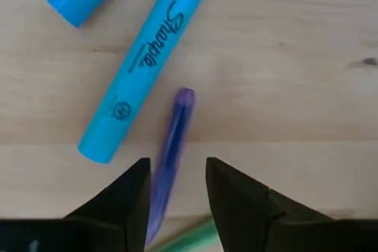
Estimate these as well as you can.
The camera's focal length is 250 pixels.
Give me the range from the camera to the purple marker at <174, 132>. 13.6 cm
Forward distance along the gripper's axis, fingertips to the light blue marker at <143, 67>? 2.0 cm
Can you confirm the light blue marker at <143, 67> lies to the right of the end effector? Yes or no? no
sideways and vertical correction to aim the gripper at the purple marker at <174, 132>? left by 0.1 cm / up by 0.6 cm
